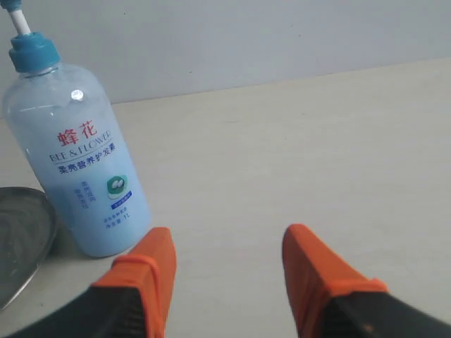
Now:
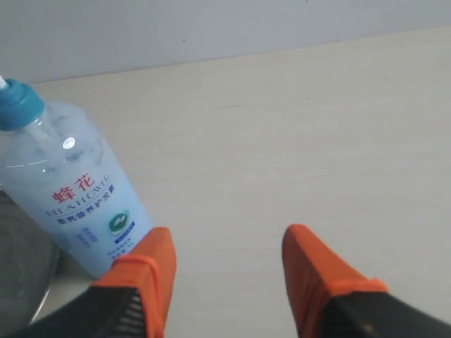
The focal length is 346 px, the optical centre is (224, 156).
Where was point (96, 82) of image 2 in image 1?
hidden
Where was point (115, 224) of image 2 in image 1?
[112, 186]
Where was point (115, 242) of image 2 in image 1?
[112, 207]
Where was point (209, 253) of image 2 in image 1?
[204, 237]
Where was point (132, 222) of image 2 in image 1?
[129, 192]
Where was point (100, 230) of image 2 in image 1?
[98, 188]
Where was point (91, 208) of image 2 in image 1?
[92, 159]
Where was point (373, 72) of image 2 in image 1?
[366, 93]
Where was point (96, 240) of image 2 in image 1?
[94, 199]
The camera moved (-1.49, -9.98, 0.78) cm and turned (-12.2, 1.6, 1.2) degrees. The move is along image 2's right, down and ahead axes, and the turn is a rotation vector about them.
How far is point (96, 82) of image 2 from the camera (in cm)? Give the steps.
Same point in image 1: hidden, so can't triangulate
Depth by eye ≈ 64.5 cm
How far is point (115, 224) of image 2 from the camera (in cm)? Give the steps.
Same point in image 1: (112, 186)
Lens distortion: small
Corrected for the turn = (112, 186) rotated by (12.2, -1.6, -1.2) degrees = (101, 114)
Shift in y = 114 - 224 = -110 px
Pixels from centre = 114 - 156 = -42 px
Depth = (focal length · move down - pixels from centre · move ahead) / shift = (346 · (-9.98) - (-42) · 0.78) / (-110) = (-3453.08 - (-32.76)) / (-110) = -3420.32 / (-110) = 31.1 cm
